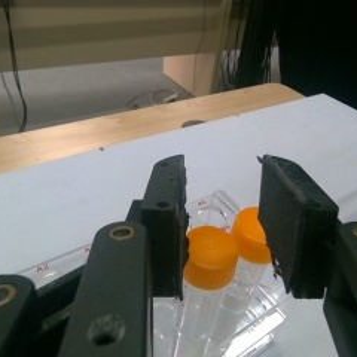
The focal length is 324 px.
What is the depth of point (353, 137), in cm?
44.2
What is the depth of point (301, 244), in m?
0.077
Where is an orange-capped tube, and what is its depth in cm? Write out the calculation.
Position in the image: (211, 258)
Endpoints: (209, 290), (215, 226)
Span in the image = sqrt((215 - 209)^2 + (290 - 226)^2) = 64 px
Physical span: about 1.9 cm
Depth = focal length * physical span / span in the image = 324 * 1.9 / 64 = 9.6 cm
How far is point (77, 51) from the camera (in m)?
1.398
